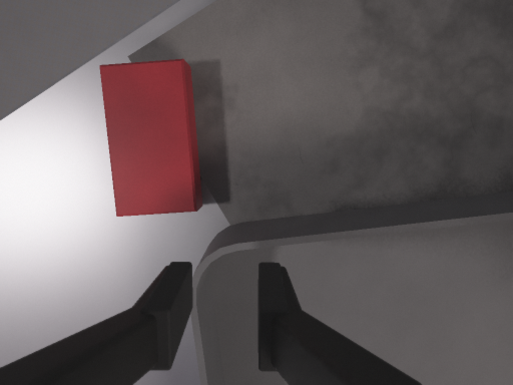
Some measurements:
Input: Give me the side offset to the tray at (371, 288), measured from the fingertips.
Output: 2.8 inches to the right
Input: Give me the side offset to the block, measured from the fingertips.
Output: 1.5 inches to the left
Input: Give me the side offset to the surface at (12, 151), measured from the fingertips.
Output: 4.8 inches to the left
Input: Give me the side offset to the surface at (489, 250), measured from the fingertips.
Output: 5.3 inches to the right
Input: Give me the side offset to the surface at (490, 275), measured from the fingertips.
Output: 5.3 inches to the right
